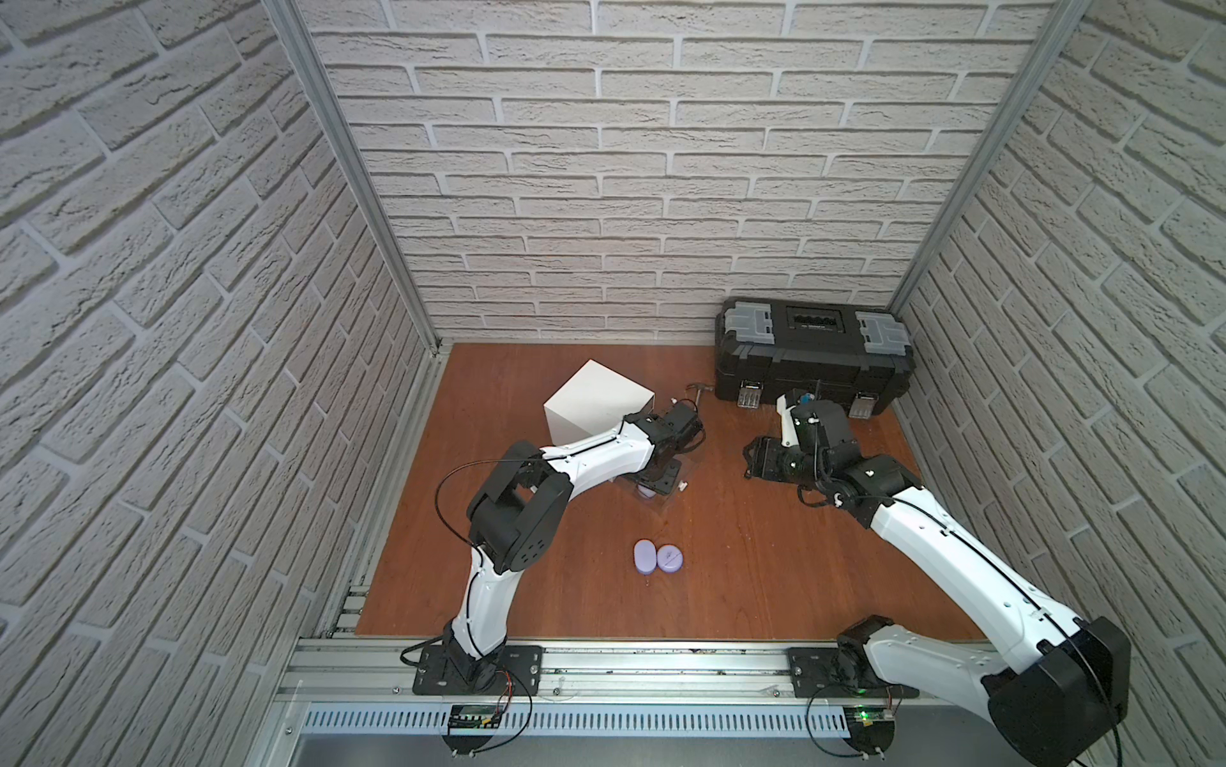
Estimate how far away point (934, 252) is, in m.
1.02
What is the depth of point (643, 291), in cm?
114.2
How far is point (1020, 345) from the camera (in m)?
0.79
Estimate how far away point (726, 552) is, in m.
0.89
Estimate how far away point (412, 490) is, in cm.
96.1
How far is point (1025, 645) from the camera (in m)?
0.41
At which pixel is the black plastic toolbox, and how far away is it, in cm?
(772, 351), 98.1 cm
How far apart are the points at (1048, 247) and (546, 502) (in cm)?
87.3
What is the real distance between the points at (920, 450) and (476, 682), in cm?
102.2
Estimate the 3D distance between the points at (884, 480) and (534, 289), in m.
0.87
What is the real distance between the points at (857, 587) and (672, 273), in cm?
75.6
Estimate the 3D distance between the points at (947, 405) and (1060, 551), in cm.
33.5
